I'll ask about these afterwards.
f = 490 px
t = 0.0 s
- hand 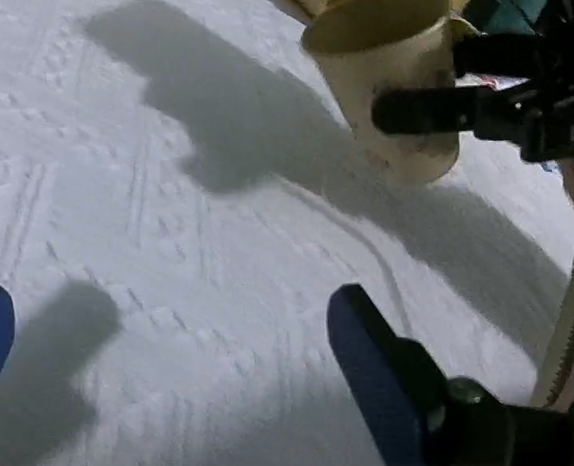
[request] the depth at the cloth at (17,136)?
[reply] 18.3 cm
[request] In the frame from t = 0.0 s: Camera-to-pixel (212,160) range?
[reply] 24.2 cm
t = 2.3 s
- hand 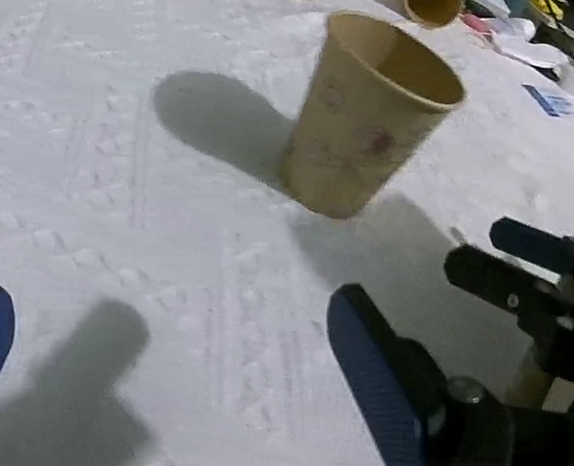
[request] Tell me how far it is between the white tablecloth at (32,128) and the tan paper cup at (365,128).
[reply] 15.3 cm
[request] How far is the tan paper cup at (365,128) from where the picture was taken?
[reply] 20.5 cm
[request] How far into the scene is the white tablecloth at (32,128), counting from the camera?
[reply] 20.3 cm
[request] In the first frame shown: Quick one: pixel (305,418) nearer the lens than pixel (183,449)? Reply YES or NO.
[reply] NO
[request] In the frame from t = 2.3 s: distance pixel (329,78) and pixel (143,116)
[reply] 10.1 cm
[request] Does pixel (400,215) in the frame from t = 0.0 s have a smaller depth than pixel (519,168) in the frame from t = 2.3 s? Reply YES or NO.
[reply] YES
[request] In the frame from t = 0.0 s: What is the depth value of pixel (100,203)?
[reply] 18.9 cm
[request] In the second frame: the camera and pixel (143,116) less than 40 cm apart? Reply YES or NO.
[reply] YES
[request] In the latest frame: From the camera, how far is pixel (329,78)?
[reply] 20.2 cm
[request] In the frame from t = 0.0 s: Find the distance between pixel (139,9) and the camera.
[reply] 29.6 cm
